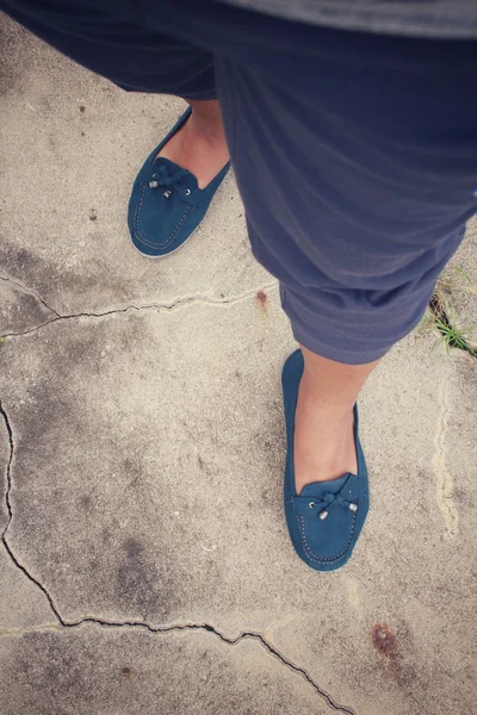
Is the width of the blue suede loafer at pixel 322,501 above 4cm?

Yes

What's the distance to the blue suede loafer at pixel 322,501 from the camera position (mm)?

786mm

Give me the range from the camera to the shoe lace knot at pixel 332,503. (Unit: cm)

78.6cm

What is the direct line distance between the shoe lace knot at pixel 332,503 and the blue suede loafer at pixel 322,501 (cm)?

1.1cm

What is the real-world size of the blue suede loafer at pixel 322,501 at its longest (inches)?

9.2in

